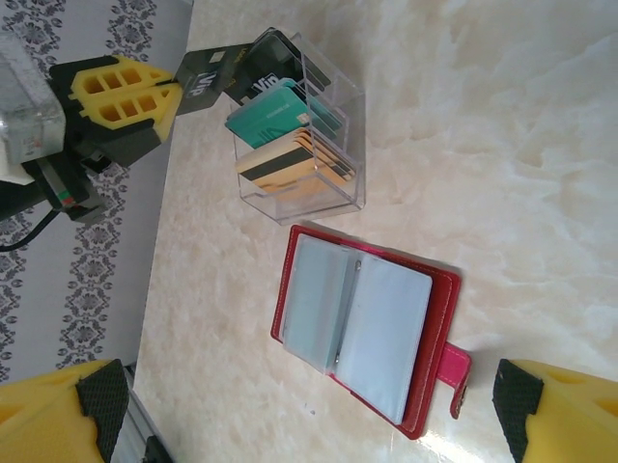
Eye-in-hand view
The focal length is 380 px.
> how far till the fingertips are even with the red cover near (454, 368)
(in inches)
3.6in
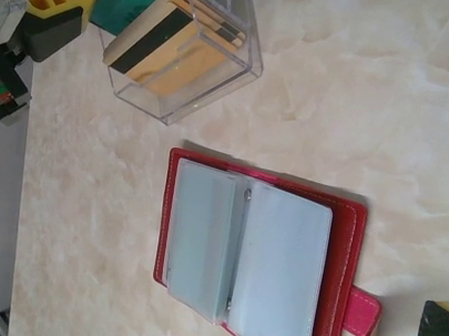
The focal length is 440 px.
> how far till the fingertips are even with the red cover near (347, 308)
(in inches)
3.5in
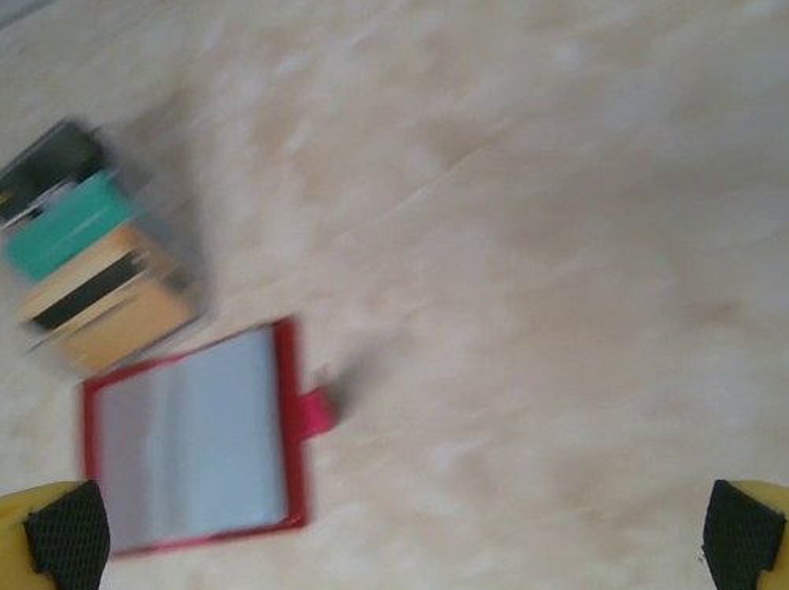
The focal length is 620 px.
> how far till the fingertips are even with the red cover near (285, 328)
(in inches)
8.3in
